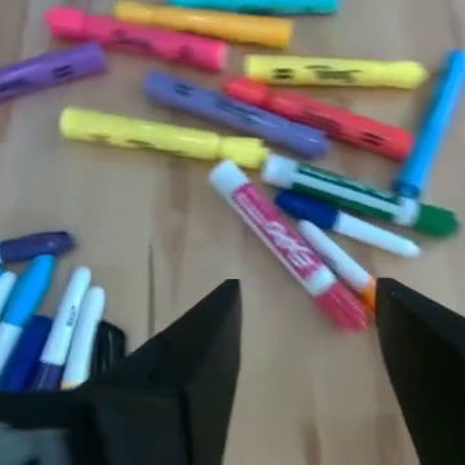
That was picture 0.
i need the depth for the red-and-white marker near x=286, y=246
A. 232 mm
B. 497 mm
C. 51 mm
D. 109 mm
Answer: A
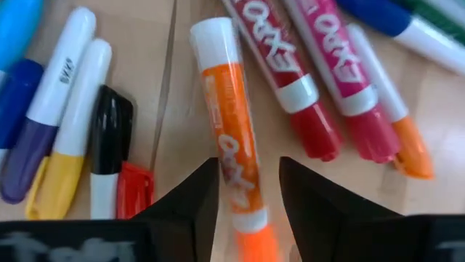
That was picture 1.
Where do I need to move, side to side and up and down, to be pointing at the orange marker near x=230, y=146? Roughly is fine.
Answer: left 11 mm and up 15 mm
